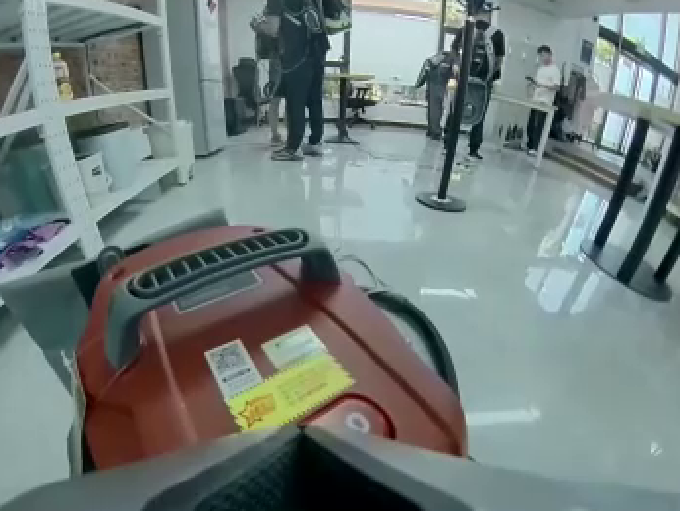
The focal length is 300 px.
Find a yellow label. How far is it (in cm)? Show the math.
Position in the image: (315, 382)
Opposite edges: (236, 423), (340, 368)
Size in pixels = sqrt((340 - 236)^2 + (423 - 368)^2) = 118 px
Actual size ≈ 5.5 cm
Depth = focal length * actual size / size in pixels = 300 * 5.5 / 118 = 14.0 cm
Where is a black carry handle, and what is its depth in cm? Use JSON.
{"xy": [175, 280], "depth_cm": 13.4}
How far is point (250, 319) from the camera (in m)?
0.166
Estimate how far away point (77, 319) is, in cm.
25.4
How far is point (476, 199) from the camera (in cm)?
162.7
